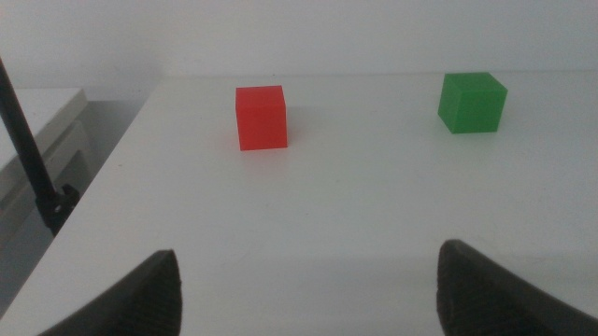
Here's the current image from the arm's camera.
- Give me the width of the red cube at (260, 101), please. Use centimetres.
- 5.0 cm
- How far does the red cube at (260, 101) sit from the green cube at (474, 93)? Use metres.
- 0.224 m
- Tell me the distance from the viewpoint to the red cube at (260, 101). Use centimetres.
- 44.0 cm
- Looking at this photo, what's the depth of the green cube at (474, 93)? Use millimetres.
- 446 mm
